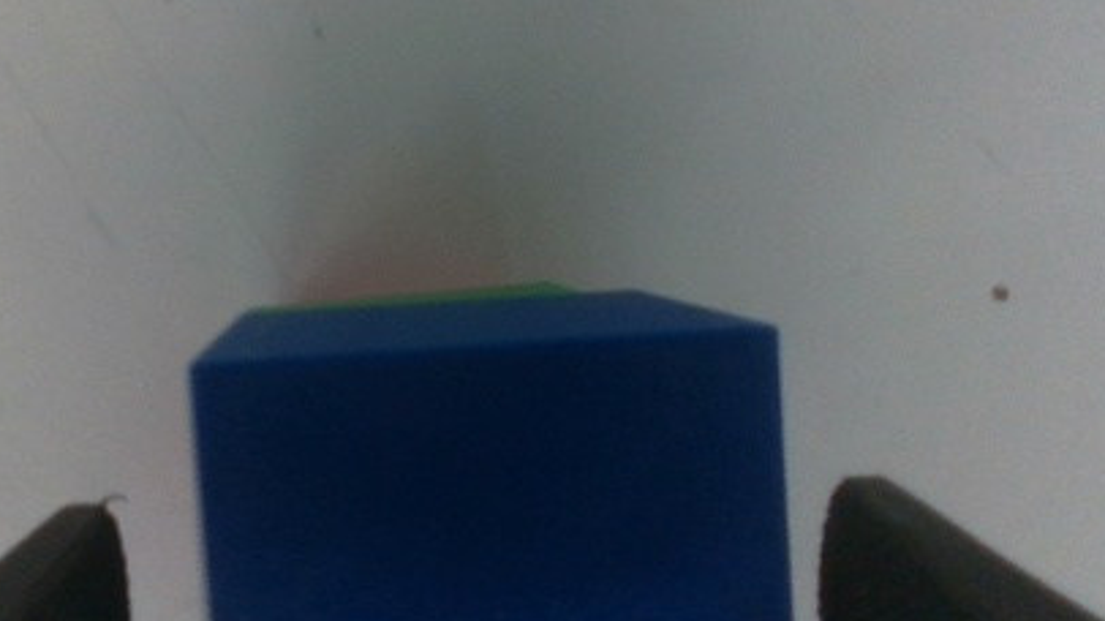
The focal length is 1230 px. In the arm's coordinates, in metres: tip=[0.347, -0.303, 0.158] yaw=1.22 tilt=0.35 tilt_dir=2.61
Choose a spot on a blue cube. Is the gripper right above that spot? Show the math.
Blue cube: pixel (491, 527)
Where the gripper would land: (472, 527)
Gap right in the image ≈ 0.001 m
Gap up in the image ≈ -0.001 m
Image right, in the arm's axes = (cos(yaw), sin(yaw)) = (cos(1.22), sin(1.22)) = (0.344, 0.939)
Image up, in the arm's axes = (-sin(yaw), cos(yaw)) = (-0.939, 0.344)
Move = gap right * image right + gap up * image up = 0.001 * (0.344, 0.939) + (-0.001) * (-0.939, 0.344) = (0.001, 0.001) m
Goal = tip + move = (0.347, -0.303) + (0.001, 0.001) = (0.348, -0.302) m
Distance to move = sqrt(0.001^2 + 0.001^2) = 0.001 m
Lined up (within 0.02 m)? 0.001 < 0.02, so yes
